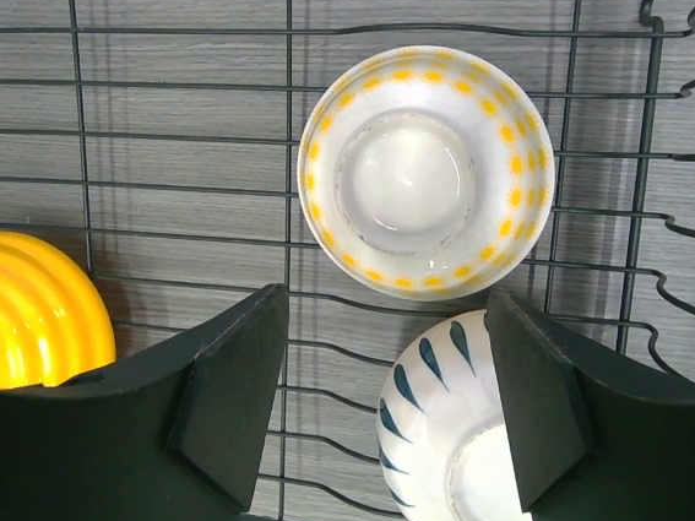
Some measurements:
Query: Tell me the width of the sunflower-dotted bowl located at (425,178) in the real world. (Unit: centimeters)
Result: ~10.0 cm.
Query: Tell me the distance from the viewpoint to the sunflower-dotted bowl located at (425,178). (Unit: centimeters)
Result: ~17.8 cm.
